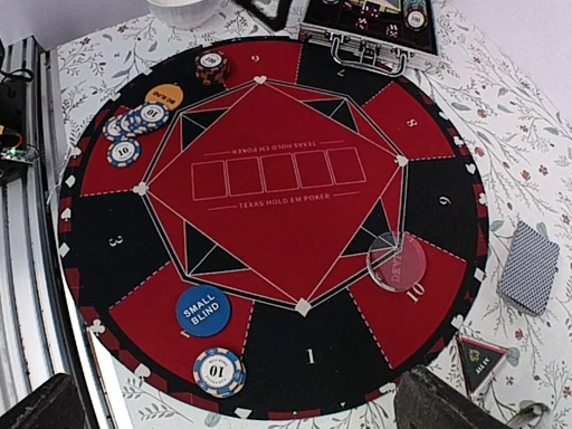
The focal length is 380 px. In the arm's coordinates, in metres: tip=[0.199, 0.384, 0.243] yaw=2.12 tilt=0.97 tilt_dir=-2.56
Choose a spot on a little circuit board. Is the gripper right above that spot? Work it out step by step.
Little circuit board: at (12, 152)
Spot straight below the gripper: (250, 402)
Offset right in the picture ≈ -0.282 m
Offset up in the picture ≈ 0.264 m
Picture right, in the arm's axes = (cos(yaw), sin(yaw)) = (cos(2.12), sin(2.12)) = (-0.522, 0.853)
Picture up, in the arm's axes = (-sin(yaw), cos(yaw)) = (-0.853, -0.522)
Move = offset right · picture right + offset up · picture up = -0.282 · (-0.522, 0.853) + 0.264 · (-0.853, -0.522) = (-0.078, -0.378) m
Goal = tip + move = (0.199, 0.384) + (-0.078, -0.378) = (0.121, 0.006) m
Length of the move = √((-0.078)² + (-0.378)²) = 0.386 m
Lined up (within 0.02 m)? 0.386 ≥ 0.02, so no
